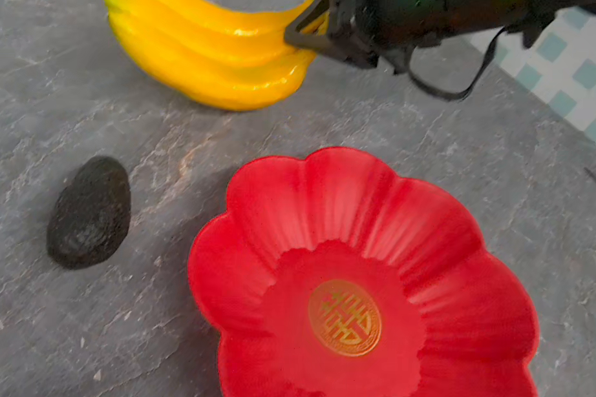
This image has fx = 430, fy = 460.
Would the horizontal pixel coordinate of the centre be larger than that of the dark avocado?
Yes.
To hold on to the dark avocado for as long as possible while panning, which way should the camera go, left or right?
Left.
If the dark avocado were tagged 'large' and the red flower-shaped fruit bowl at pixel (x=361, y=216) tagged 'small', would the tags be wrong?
Yes.
